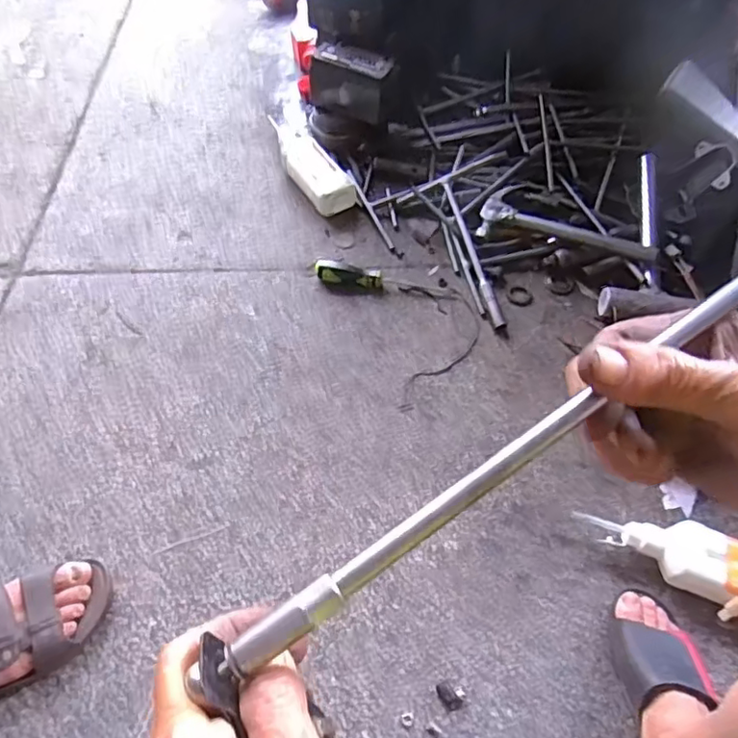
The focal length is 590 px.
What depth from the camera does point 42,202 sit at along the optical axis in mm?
1097

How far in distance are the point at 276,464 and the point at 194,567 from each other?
0.164 meters

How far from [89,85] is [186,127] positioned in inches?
11.65

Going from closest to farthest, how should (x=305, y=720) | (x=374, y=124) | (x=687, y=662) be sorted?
1. (x=305, y=720)
2. (x=687, y=662)
3. (x=374, y=124)

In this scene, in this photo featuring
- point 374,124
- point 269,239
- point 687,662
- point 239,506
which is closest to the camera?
point 687,662

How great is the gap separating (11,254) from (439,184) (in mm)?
758

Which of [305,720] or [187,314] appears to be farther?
[187,314]

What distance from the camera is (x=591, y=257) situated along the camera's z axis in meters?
1.010

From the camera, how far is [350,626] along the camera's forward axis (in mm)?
679

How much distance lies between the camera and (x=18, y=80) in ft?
4.351

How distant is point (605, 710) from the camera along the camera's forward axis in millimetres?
638

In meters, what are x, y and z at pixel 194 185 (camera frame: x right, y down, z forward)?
(-0.331, -0.349, 1.124)

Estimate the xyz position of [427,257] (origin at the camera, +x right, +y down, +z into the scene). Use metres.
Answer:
(0.101, -0.193, 1.022)

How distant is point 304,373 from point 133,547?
329mm

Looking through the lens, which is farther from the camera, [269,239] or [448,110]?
[448,110]

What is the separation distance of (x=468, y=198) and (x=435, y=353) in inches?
12.78

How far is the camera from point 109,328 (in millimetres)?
922

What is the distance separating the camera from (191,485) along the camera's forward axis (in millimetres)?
774

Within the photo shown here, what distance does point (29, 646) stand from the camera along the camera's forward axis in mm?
624

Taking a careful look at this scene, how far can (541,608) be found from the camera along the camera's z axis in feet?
2.288

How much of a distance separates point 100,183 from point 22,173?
0.535 feet

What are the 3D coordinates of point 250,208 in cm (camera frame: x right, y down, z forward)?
(-21.9, -29.7, 109.1)

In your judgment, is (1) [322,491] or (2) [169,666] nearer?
(2) [169,666]
